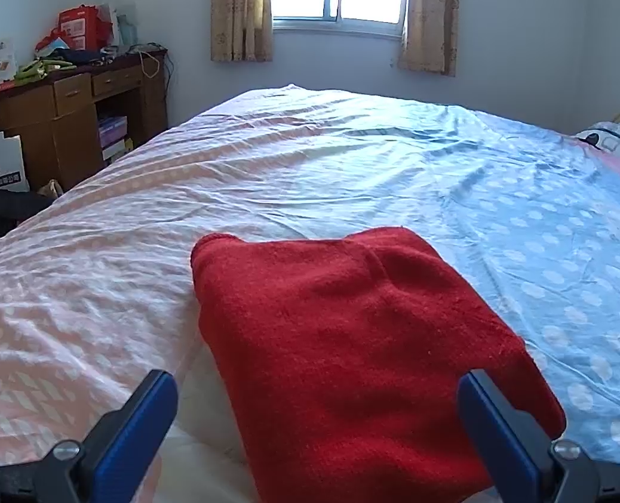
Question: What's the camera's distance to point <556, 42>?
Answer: 167.0 centimetres

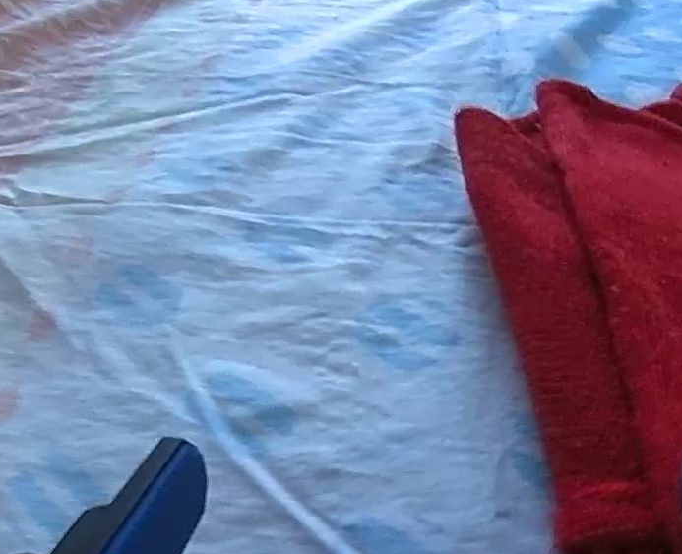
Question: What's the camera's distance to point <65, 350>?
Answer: 16.9 centimetres

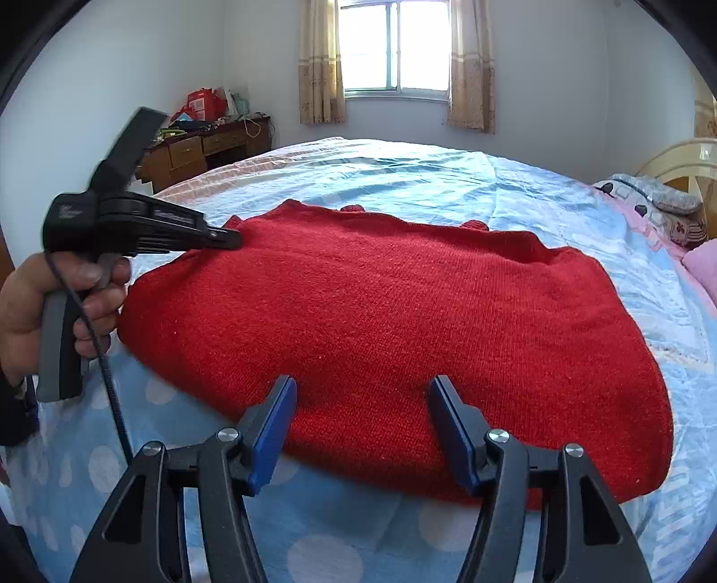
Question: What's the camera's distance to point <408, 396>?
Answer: 11.2 centimetres

